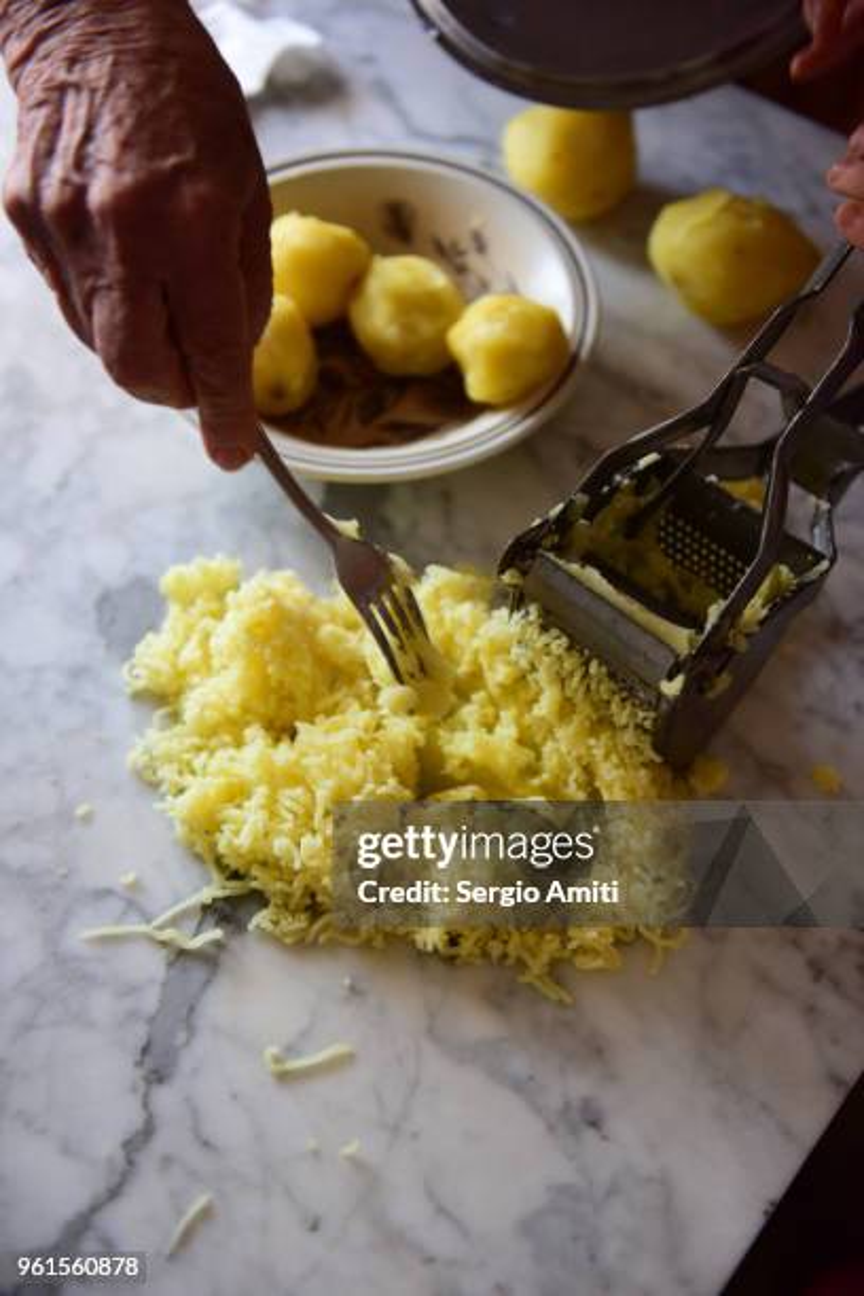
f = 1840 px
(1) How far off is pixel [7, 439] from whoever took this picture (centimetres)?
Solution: roughly 93.6 cm
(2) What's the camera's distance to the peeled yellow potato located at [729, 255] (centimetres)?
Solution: roughly 93.5 cm
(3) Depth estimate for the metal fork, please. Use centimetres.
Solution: roughly 81.0 cm
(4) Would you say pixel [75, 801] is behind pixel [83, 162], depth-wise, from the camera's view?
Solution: yes
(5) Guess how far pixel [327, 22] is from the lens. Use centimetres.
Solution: roughly 114.8 cm
